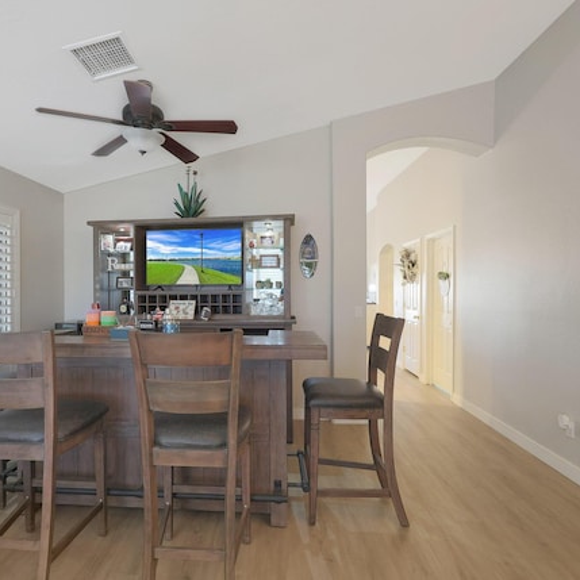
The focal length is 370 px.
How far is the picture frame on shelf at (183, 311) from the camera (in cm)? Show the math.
Opposite edges: (167, 309), (195, 309)
Real size ≈ 21.8 cm
Apparent size = 195 − 167 = 28 px
Depth = focal length × real size / apparent size = 370 × 21.8 / 28 = 288.1 cm
